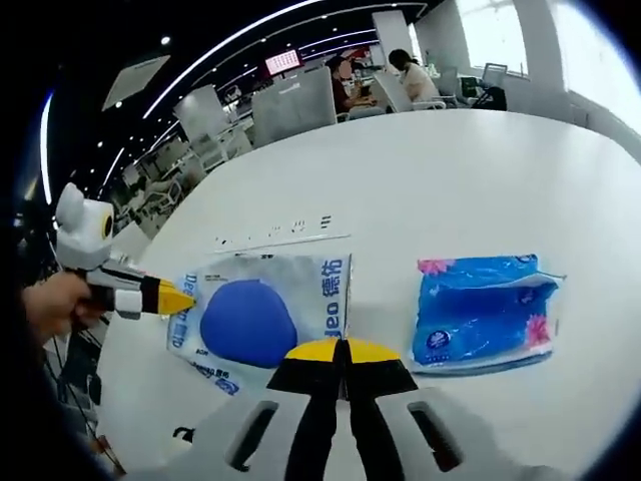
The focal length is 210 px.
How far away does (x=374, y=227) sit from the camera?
27.5 centimetres

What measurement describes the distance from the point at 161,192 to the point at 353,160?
3.864 metres

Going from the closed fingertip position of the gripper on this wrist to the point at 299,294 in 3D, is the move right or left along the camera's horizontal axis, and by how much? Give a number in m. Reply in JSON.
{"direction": "left", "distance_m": 0.042}

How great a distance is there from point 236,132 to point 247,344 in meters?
3.625

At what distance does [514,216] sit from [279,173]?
0.506 meters

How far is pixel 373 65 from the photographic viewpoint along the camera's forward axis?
3.621 metres

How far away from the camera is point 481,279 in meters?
0.137

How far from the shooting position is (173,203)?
2.932 meters

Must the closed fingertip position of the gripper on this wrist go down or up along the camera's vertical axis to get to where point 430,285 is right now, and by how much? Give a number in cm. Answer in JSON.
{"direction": "up", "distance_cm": 2.5}

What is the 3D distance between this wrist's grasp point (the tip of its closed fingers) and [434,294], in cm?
5.9

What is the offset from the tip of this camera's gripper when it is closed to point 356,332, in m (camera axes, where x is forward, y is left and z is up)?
(0.059, -0.004, -0.027)

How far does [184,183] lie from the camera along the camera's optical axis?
2.994m

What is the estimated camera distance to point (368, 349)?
0.296 ft

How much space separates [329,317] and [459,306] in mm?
97

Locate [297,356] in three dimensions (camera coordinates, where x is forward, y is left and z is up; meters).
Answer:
(0.085, 0.019, -0.051)

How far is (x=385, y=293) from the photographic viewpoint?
0.206 metres

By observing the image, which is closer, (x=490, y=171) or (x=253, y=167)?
(x=490, y=171)

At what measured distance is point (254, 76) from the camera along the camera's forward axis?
8.151ft

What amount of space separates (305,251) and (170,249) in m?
0.443

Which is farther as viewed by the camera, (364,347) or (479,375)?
(479,375)

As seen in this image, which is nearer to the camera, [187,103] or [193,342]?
[193,342]

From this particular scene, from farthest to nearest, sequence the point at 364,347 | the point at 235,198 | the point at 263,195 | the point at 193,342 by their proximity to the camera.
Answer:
the point at 235,198
the point at 263,195
the point at 193,342
the point at 364,347

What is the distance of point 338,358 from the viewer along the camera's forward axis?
0.292 ft

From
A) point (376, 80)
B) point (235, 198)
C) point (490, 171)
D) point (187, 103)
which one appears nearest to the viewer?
point (490, 171)

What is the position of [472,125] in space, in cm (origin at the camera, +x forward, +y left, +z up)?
(45.3, -38.3, 34.0)

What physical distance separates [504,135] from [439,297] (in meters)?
0.549

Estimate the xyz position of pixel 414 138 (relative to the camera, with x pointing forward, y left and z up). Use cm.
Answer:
(44.9, -18.2, 25.5)
